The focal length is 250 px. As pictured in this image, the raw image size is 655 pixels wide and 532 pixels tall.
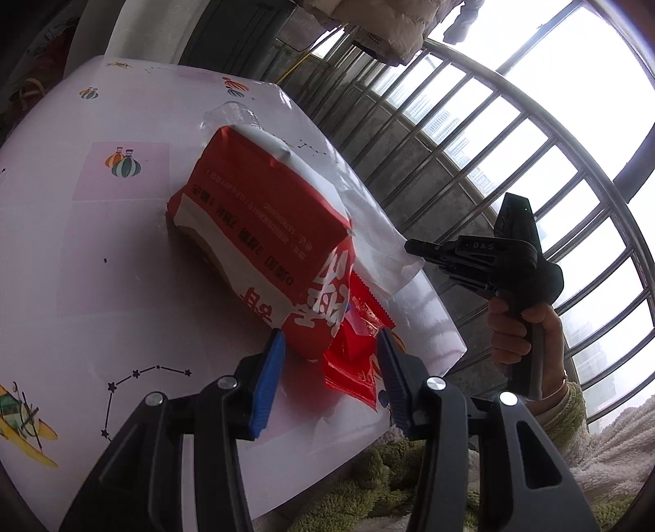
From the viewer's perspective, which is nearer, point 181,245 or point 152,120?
point 181,245

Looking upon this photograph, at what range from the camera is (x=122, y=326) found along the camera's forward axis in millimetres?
109

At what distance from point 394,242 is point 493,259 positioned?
0.480 feet

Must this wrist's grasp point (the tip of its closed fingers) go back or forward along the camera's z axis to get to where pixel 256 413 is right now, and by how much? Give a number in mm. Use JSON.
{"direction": "back", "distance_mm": 62}

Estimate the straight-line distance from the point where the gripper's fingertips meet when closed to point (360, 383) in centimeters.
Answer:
4.5

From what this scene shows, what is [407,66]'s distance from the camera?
33.85 inches

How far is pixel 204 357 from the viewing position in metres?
0.13

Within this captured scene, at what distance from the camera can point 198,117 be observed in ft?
0.89

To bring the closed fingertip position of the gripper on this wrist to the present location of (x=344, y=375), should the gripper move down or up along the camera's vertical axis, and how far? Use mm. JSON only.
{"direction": "down", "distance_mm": 26}

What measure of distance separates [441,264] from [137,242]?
0.30 meters

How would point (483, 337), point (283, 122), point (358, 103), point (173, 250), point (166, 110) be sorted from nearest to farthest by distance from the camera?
point (173, 250), point (166, 110), point (283, 122), point (483, 337), point (358, 103)

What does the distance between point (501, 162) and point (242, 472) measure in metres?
1.02

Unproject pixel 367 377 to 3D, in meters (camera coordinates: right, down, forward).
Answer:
(0.027, 0.070, 0.162)

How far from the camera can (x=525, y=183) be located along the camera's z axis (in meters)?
0.63

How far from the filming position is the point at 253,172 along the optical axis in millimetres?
126

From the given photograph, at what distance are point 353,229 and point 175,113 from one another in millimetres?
302

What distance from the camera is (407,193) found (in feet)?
3.47

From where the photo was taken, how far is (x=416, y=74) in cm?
86.5

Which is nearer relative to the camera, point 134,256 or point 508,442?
point 508,442

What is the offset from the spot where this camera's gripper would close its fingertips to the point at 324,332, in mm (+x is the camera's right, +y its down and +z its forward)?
(-1, -2, 12)

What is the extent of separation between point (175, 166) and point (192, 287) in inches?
5.47

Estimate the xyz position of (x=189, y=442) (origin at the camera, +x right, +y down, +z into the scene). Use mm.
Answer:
(-74, 89, 98)

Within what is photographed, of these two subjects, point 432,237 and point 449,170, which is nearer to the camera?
point 449,170

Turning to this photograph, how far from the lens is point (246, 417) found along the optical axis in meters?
0.07

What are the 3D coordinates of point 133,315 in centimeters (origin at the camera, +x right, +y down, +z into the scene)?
(-11.7, 2.4, 11.8)

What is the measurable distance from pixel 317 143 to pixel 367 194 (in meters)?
0.14

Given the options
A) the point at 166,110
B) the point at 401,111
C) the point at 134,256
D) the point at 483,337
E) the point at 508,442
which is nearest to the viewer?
the point at 508,442
